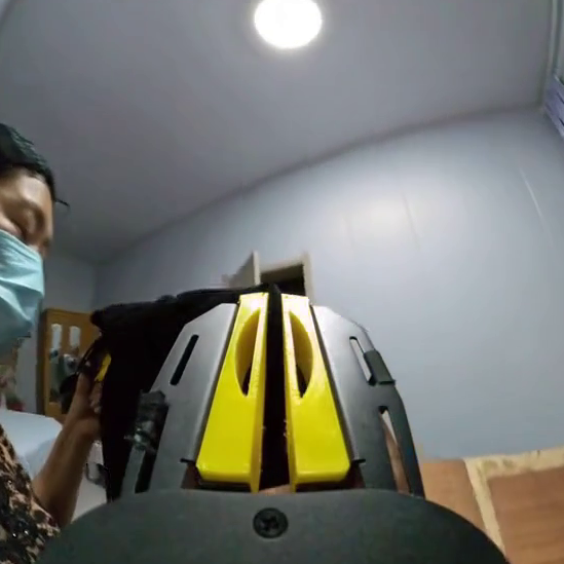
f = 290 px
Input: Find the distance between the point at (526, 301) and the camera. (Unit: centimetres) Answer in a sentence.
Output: The point at (526, 301) has a depth from the camera of 187.4 centimetres.
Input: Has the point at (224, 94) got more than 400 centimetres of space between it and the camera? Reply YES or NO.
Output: NO.
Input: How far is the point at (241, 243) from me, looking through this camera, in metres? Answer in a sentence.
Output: The range from the camera to the point at (241, 243) is 3.571 metres.
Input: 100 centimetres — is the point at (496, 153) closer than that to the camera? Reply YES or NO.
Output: NO.
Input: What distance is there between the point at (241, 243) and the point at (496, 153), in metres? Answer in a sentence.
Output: In the real scene, the point at (241, 243) and the point at (496, 153) are separated by 3.077 metres, point to point.
